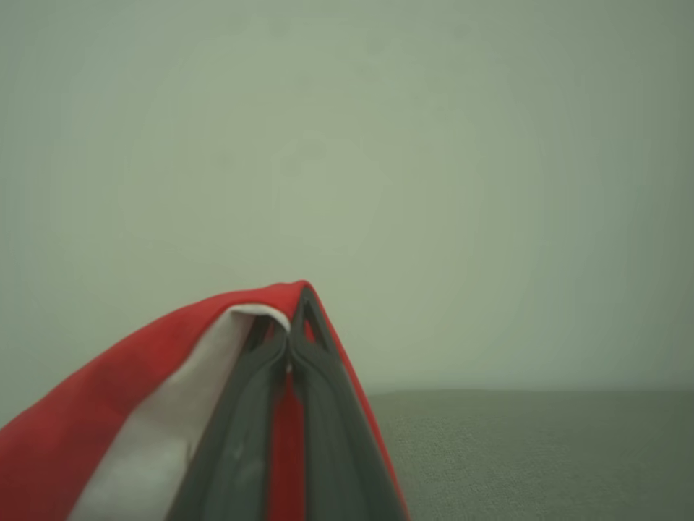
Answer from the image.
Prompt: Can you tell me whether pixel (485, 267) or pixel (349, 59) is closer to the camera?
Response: Pixel (349, 59)

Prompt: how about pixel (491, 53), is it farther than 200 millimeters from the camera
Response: Yep

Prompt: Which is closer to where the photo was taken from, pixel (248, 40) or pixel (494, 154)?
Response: Pixel (248, 40)

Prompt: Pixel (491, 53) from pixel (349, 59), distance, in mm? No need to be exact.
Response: 171 millimeters

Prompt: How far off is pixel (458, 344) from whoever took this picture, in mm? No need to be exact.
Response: 570 millimeters

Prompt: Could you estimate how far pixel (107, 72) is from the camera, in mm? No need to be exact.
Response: 392 millimeters

